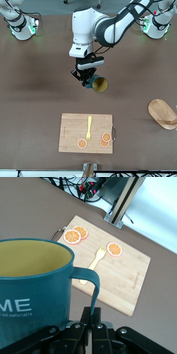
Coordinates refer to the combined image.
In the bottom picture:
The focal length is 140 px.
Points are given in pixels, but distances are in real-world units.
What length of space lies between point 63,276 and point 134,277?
1.391 feet

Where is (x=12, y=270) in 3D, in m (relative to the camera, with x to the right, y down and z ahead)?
(-0.075, 0.005, 0.149)

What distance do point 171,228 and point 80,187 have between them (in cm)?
46.1

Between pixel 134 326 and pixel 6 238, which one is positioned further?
pixel 6 238

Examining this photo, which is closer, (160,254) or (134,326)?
(134,326)

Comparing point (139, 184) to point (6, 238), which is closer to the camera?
point (139, 184)

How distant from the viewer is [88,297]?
1.466 ft

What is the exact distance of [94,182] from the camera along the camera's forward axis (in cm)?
64.7

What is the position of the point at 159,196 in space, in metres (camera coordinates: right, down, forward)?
(0.382, -0.375, 0.738)

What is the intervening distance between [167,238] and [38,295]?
0.675 m

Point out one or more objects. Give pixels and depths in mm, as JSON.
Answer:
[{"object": "board", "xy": [124, 281], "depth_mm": 472}, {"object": "fork", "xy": [94, 260], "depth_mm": 477}, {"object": "table", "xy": [173, 298], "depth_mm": 505}, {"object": "cup", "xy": [24, 291], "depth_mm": 91}]

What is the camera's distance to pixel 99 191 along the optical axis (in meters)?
0.618

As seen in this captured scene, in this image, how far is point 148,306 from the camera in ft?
1.552

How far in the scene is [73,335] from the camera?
0.341ft

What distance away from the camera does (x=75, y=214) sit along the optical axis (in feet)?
1.843

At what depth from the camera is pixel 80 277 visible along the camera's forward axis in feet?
0.386

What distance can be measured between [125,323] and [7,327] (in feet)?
1.313

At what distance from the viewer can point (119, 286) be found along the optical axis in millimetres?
463
